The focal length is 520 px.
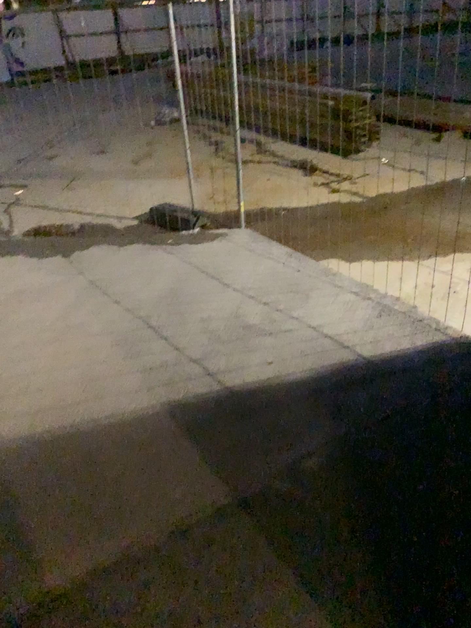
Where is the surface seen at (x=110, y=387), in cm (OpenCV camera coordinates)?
(-58, 38, 245)

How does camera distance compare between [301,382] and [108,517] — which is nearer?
[108,517]

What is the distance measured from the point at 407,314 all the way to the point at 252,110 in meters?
1.92

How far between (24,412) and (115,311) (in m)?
0.97

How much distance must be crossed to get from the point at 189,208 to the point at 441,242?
2093 mm

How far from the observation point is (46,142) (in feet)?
14.1

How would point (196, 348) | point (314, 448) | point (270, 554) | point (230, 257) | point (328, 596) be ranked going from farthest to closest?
point (230, 257) → point (196, 348) → point (314, 448) → point (270, 554) → point (328, 596)

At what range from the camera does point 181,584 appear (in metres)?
1.49

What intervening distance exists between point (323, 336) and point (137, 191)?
244cm

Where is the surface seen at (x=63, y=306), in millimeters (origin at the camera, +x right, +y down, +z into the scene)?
(-1094, -3, 3336)

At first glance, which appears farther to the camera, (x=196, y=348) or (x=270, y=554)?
(x=196, y=348)

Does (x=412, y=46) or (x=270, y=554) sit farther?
(x=412, y=46)

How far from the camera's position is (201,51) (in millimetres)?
4078

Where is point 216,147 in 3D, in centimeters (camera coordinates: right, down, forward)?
(-15, -129, 420)

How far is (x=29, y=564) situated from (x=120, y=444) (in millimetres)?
566

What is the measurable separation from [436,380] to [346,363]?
0.40 meters

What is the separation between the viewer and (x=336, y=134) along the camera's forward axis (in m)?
3.18

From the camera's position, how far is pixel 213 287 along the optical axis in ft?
11.0

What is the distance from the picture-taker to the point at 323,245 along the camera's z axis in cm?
362

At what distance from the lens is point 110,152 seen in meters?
4.25

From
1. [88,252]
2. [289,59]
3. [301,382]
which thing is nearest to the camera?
[301,382]

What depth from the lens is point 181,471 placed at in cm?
190

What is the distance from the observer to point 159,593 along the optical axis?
4.83 ft
